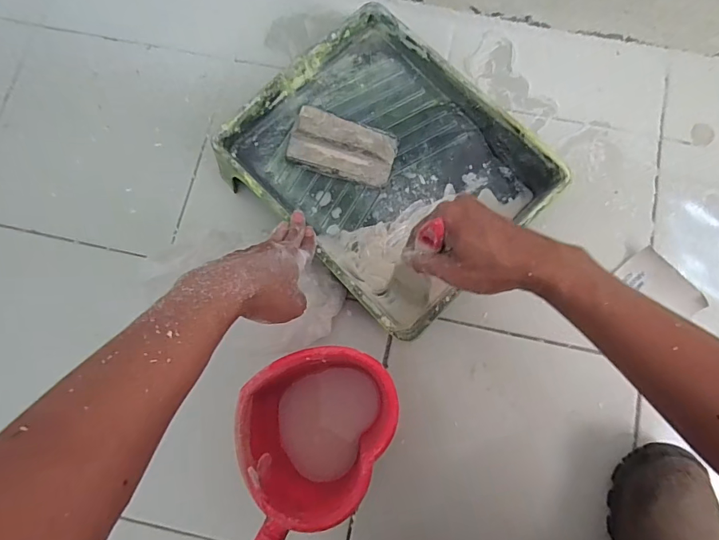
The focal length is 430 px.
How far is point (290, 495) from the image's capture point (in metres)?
0.40

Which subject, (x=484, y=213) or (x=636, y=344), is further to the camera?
(x=484, y=213)

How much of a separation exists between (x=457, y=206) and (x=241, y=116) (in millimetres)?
305

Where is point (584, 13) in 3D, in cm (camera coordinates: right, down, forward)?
(30.2, -34.2, 56.6)

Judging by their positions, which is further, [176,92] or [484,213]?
[176,92]

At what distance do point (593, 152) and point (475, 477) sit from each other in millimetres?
441

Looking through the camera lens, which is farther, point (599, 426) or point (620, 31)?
point (620, 31)

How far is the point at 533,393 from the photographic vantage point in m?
0.51

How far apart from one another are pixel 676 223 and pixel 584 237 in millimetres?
122

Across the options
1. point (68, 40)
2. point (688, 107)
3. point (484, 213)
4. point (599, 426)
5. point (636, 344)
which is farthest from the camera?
point (68, 40)

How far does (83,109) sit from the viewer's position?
625mm

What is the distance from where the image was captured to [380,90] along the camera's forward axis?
0.56 m

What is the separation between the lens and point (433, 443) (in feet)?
1.65

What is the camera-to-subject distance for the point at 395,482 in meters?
0.49

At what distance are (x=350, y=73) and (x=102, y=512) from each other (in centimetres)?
52.7

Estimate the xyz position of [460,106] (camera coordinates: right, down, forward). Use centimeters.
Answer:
(13.1, -21.0, 55.2)

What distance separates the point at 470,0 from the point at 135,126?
0.50 metres

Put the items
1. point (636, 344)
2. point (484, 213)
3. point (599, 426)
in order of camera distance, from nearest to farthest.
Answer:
1. point (636, 344)
2. point (484, 213)
3. point (599, 426)

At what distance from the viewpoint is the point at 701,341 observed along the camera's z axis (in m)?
0.28

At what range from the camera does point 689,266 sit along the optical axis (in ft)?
1.73

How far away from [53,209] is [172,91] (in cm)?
22.5

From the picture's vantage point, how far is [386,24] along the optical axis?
0.56 meters

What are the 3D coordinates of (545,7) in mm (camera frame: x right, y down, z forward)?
(251, -351, 571)
